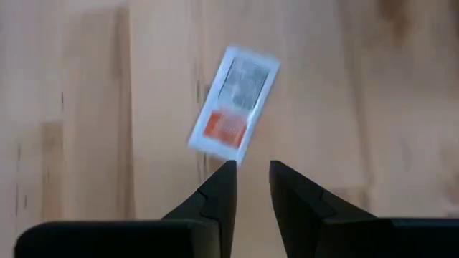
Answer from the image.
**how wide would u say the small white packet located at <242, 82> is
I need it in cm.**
approx. 3.3cm

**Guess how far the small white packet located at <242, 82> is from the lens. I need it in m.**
approx. 0.138m

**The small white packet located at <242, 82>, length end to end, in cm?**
approx. 6.6cm

